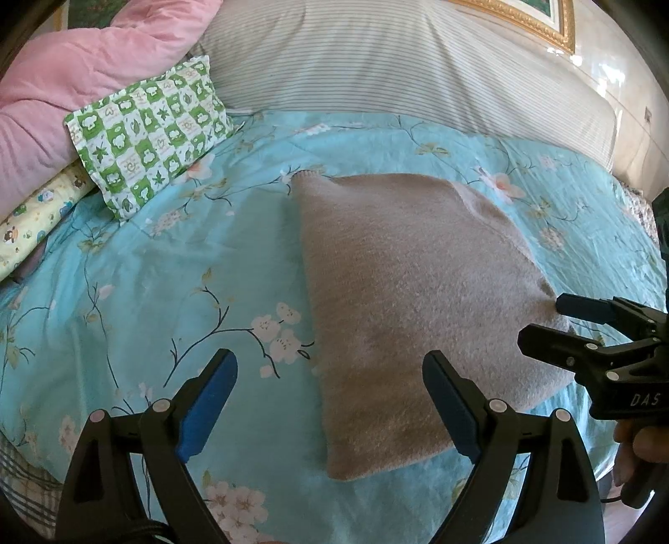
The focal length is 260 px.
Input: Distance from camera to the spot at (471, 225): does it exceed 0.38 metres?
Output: no
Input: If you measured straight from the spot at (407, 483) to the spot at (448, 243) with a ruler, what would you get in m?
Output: 0.179
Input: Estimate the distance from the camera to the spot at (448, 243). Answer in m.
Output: 0.188
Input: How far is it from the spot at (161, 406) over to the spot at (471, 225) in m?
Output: 0.256
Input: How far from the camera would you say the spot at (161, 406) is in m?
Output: 0.065
